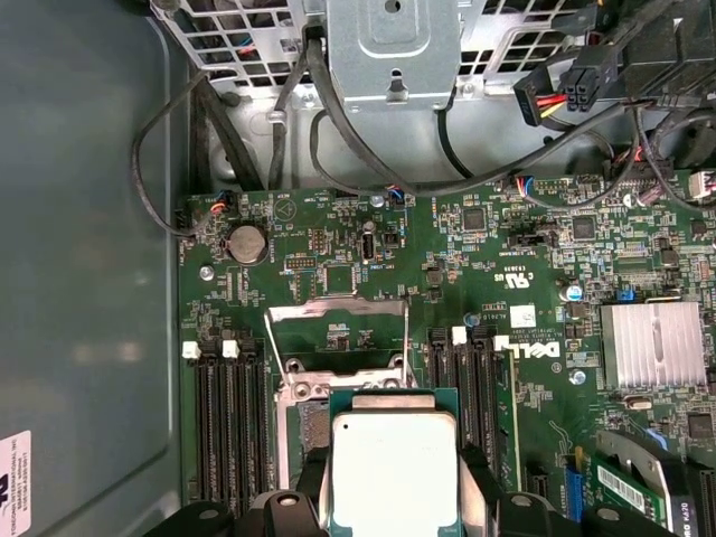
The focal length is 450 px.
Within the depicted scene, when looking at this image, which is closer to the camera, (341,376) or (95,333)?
(95,333)

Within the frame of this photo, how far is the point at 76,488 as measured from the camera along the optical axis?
15.6cm

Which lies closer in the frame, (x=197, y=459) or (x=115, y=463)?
(x=115, y=463)

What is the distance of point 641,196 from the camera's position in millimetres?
232

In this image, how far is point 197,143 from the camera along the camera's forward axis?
25.9 centimetres

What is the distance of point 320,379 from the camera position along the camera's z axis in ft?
0.75

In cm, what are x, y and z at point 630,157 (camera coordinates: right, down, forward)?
(14.2, -6.1, 22.8)

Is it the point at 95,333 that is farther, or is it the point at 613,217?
the point at 613,217

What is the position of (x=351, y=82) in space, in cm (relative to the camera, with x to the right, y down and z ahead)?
(-0.2, -7.0, 16.0)

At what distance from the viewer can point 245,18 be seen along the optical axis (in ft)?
0.63

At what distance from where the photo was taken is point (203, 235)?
242mm

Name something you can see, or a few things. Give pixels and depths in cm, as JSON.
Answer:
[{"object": "silvery cpu cover", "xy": [337, 308], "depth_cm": 23.6}, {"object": "finned heatsink", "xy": [655, 346], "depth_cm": 22.1}]

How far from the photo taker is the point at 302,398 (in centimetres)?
22.8

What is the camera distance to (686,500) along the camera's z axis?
0.16 m

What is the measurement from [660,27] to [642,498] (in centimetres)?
18.0

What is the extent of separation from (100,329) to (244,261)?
7.9 centimetres

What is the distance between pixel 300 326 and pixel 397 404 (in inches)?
3.79
